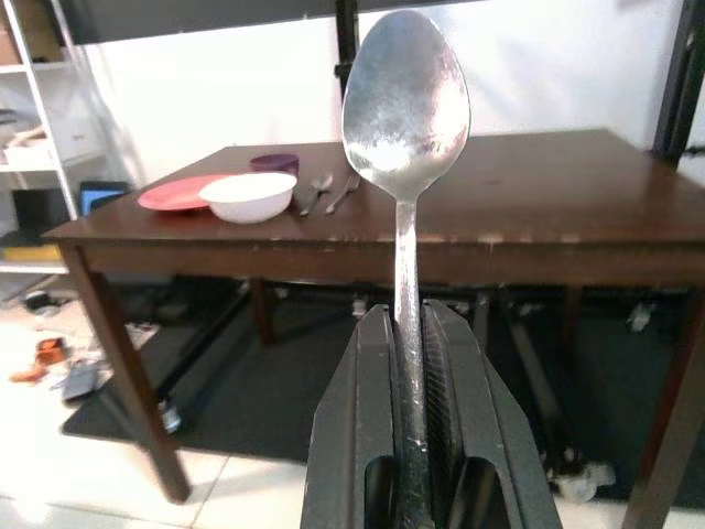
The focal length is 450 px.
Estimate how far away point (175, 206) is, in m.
0.759
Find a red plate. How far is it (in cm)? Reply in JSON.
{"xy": [173, 194], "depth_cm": 84.5}
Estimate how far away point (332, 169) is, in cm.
92.5
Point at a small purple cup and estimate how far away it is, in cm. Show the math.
Pixel: (274, 162)
Edges: (251, 160), (299, 165)
Apparent size = √((299 − 251)² + (165 − 160)²) = 48 px
True size ≈ 9.2 cm
Distance from the camera = focal length × true size / apparent size = 450 × 9.2 / 48 = 86.2 cm
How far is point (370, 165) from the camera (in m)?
0.139
